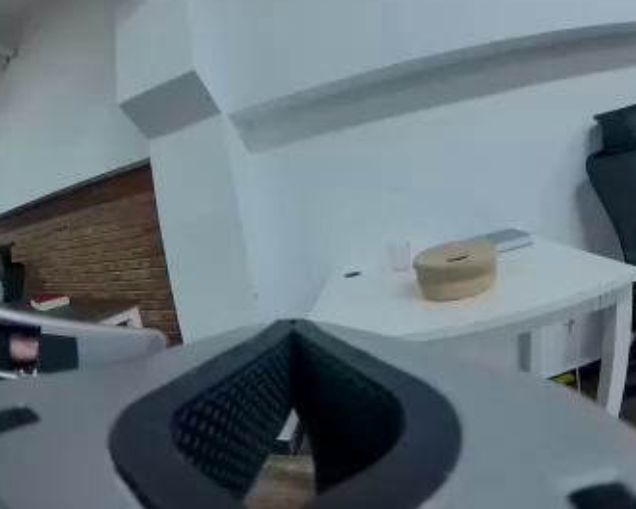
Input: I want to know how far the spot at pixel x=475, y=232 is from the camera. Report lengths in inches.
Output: 43.9 inches.
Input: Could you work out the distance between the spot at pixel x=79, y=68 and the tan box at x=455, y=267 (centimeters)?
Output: 220.0 centimeters.
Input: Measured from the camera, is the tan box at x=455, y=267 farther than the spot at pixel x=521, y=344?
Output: No.
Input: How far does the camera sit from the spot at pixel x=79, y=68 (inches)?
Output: 47.4 inches.
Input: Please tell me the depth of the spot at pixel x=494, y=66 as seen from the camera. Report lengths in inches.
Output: 37.6 inches.
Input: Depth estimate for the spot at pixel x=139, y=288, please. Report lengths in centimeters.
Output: 153.9 centimeters.
